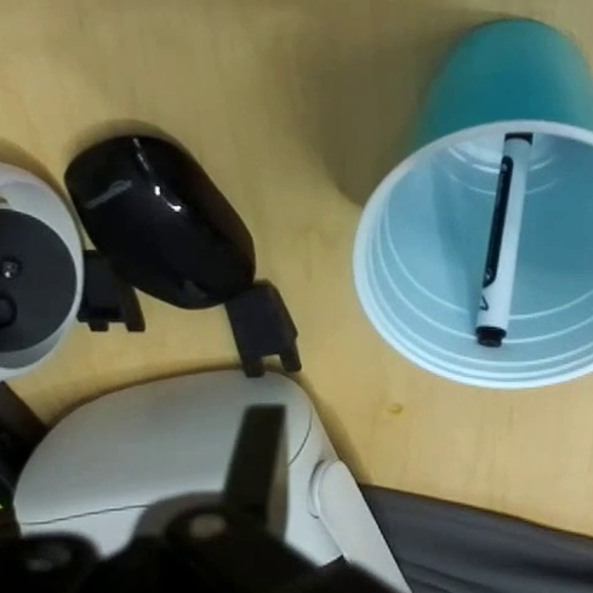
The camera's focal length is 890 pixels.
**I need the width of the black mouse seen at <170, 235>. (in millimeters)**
57 millimeters

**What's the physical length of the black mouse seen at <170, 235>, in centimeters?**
8.7 centimeters

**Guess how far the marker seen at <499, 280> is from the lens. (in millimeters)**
307 millimeters

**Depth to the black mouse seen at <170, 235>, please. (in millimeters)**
376 millimeters

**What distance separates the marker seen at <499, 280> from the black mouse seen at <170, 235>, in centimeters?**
14.7 centimeters

